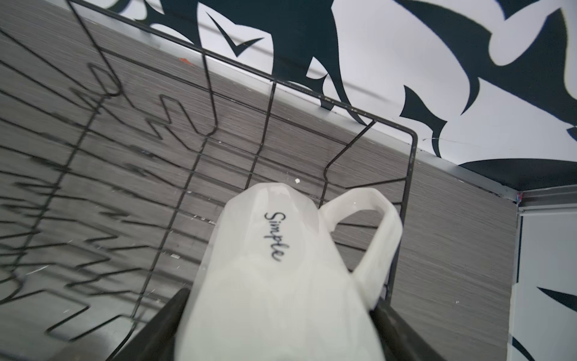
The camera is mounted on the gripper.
**Range to point column 487, row 98?**
25.8 cm

**What's the camera depth reading for point column 446, row 69?**
24.5 cm

**Measure how far point column 310, row 45 and point column 492, row 136 are from each other.**
30.3 cm

**Checking: how far is point column 310, row 45 from my camera right now?**
27.6 cm

**How far are point column 63, row 165 and point column 446, row 69 from each other?**
51.0 cm

